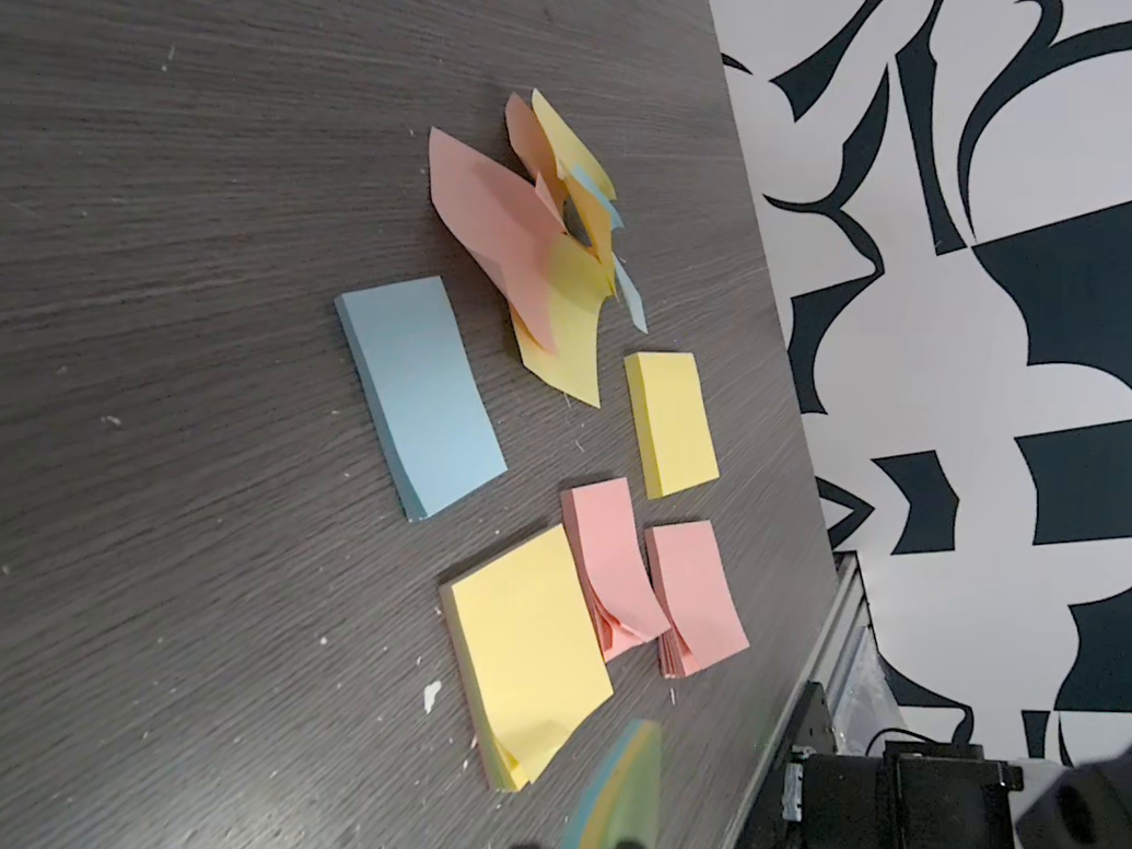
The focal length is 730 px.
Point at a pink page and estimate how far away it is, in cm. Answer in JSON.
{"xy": [627, 612], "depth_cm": 35.6}
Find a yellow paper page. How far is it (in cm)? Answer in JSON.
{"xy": [678, 456], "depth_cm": 43.3}
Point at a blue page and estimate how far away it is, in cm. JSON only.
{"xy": [438, 438], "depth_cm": 26.9}
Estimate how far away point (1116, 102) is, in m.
0.575
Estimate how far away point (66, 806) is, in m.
0.162
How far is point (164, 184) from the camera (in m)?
0.201
